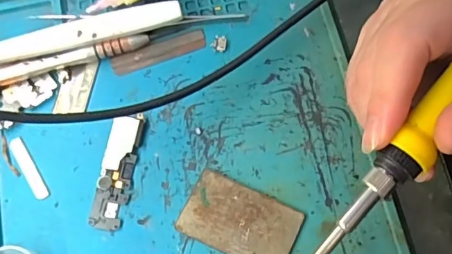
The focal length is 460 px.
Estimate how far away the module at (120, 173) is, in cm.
25.3
